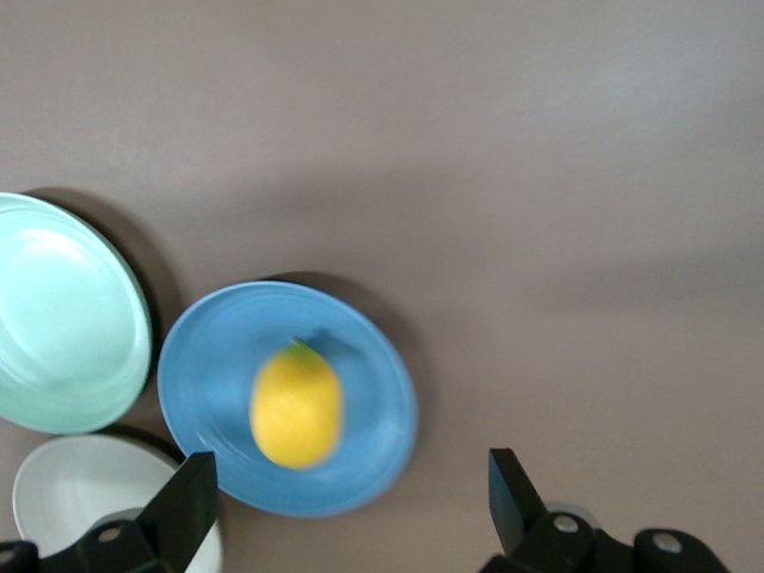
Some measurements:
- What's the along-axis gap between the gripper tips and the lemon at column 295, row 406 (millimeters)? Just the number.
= 148
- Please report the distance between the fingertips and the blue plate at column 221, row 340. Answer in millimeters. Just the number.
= 229
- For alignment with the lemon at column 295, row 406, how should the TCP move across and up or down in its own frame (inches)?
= 1.9 left / 1.5 down
